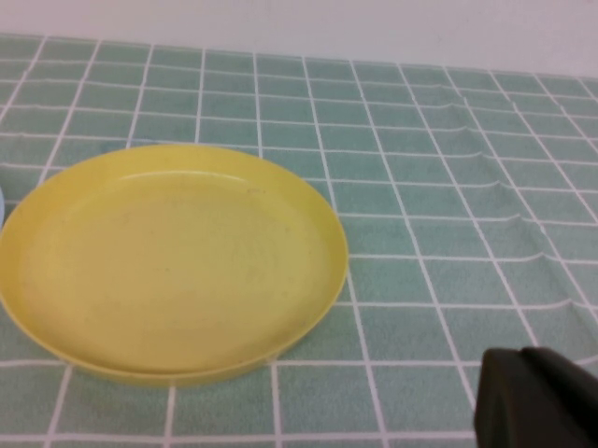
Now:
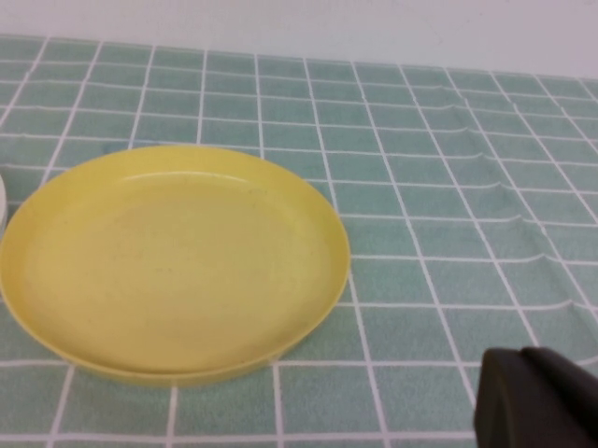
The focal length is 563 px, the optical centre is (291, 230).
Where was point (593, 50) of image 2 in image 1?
[593, 49]
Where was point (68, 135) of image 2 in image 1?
[66, 134]
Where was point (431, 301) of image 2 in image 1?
[429, 301]
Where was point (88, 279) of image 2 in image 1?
[85, 279]
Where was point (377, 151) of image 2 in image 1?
[376, 150]
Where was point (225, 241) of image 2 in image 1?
[223, 240]
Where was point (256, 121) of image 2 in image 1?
[254, 120]
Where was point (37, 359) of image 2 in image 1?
[35, 359]
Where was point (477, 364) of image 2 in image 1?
[477, 364]
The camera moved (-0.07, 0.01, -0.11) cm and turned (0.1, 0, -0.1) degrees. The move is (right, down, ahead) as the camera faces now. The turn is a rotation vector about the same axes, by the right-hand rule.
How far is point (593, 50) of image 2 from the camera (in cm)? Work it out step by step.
Same point in image 1: (593, 49)
Lens distortion: small
Without the rotation = (593, 49) rotated by (-0.1, 0, 0.1) degrees = (593, 51)
Shift in y = 51 - 50 = 1 px, too small to triangulate
Depth by eye ≈ 58.3 cm
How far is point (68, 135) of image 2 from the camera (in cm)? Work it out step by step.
Same point in image 1: (66, 134)
Lens distortion: small
Without the rotation = (66, 134) rotated by (-0.1, 0, 0.1) degrees = (66, 135)
Shift in x = 66 - 68 = -2 px, too small to triangulate
Depth by eye ≈ 41.1 cm
